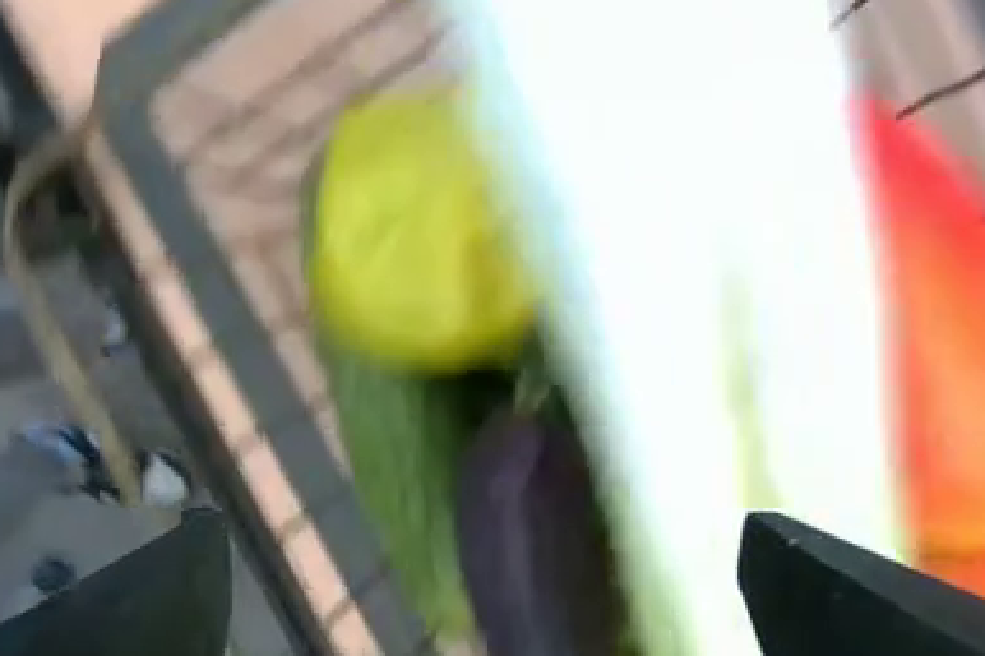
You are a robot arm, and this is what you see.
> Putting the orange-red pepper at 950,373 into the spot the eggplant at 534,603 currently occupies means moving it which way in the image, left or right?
left
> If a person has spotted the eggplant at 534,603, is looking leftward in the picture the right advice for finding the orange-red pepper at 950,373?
no
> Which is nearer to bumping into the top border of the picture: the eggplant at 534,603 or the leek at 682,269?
the leek
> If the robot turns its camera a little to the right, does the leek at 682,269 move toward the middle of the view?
yes
